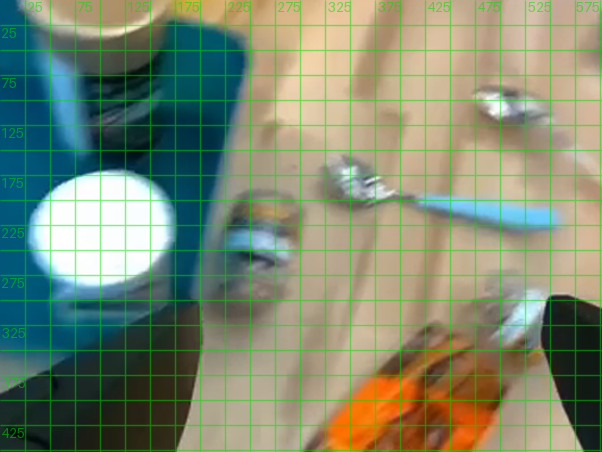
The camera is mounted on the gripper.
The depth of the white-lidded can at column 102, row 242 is 19.7 centimetres.
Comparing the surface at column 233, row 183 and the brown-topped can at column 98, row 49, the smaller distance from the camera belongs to the brown-topped can at column 98, row 49.
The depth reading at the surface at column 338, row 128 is 37.8 centimetres.
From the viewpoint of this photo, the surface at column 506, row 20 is 46.1 centimetres away.
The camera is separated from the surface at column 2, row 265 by 29.7 centimetres.
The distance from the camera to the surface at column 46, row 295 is 29.4 centimetres.
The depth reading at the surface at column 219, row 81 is 32.9 centimetres.
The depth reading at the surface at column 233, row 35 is 30.5 centimetres.
